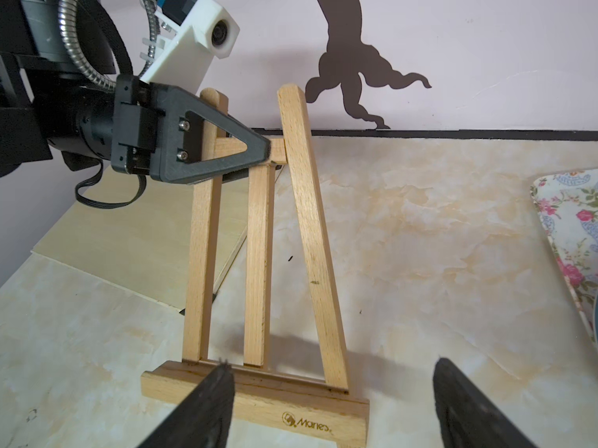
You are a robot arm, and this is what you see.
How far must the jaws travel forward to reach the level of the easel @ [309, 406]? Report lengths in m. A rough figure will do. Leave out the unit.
0.05
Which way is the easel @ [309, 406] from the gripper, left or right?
left
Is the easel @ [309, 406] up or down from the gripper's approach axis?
down
